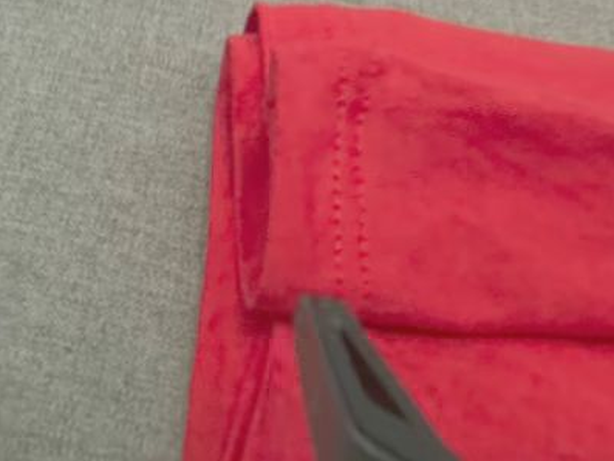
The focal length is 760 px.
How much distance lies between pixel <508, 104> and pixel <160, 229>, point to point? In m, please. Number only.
0.063
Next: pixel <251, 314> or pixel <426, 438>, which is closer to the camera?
pixel <426, 438>
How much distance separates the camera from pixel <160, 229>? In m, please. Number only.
0.140
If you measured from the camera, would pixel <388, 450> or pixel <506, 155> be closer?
pixel <388, 450>
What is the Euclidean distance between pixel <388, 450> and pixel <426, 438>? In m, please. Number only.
0.005
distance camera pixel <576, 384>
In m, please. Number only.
0.129
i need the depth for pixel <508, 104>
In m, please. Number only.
0.138
